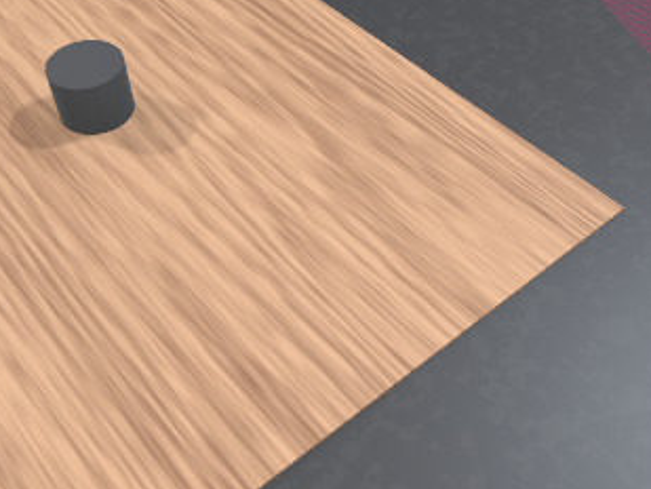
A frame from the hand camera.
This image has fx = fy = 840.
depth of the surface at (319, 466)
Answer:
about 29.6 cm
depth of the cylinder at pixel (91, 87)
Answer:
about 38.4 cm
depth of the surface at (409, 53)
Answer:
about 44.6 cm
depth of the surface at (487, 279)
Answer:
about 34.7 cm
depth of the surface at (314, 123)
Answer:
about 40.9 cm
